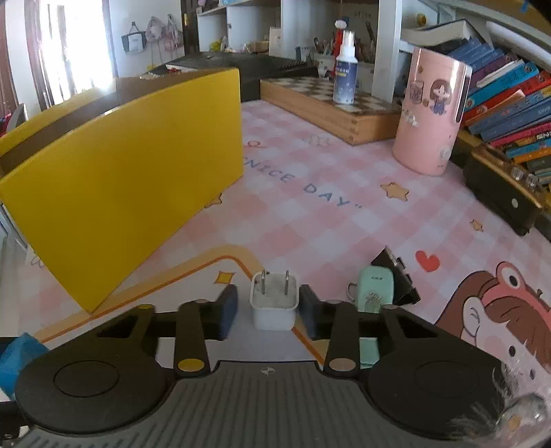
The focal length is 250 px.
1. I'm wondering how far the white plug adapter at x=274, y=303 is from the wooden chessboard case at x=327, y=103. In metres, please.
0.332 metres.
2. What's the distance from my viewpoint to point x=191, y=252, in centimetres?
20.0 centimetres.
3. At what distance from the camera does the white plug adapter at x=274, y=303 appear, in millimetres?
124 millimetres.
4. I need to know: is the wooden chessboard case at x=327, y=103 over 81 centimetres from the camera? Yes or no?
No.
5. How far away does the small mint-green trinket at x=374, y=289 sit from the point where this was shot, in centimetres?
14.9 centimetres.
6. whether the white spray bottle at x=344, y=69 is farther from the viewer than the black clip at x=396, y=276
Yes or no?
Yes.
